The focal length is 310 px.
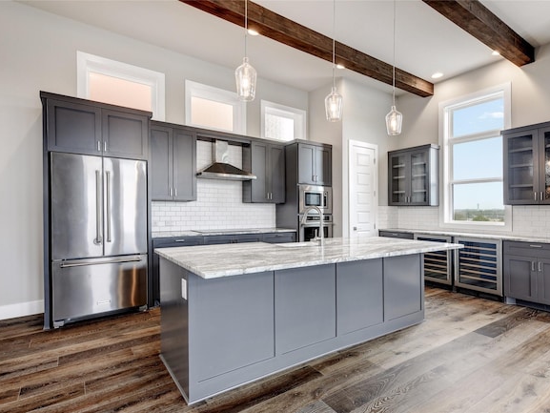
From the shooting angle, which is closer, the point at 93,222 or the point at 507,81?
the point at 93,222

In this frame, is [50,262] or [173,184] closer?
[50,262]

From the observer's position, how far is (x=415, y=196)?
18.6 ft

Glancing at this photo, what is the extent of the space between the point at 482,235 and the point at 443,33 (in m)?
2.84

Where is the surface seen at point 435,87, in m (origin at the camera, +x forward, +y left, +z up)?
(5.65, -2.93, 2.18)

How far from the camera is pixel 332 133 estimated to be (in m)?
5.67

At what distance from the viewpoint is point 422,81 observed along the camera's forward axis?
5.50 m

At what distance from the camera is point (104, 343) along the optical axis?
119 inches

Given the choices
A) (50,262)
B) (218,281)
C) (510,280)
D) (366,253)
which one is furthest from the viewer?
(510,280)

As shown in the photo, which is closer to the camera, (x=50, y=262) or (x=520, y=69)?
(x=50, y=262)

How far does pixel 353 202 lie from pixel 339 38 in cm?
266

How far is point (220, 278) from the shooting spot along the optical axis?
216 centimetres

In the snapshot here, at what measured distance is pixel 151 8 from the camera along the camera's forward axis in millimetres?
3698

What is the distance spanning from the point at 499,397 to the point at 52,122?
4.61 m

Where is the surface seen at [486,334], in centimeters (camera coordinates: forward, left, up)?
(309, -213, -128)

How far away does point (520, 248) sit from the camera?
396 cm

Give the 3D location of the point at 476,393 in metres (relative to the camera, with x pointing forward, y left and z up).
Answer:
(2.09, -1.37, -1.27)

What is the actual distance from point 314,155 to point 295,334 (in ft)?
11.8

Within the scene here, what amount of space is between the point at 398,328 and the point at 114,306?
10.4 ft

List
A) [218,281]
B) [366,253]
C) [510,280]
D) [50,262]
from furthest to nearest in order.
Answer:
[510,280], [50,262], [366,253], [218,281]

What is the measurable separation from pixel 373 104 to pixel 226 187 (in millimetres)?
3222

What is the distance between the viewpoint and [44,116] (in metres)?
3.38

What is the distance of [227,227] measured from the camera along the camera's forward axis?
5.25 m
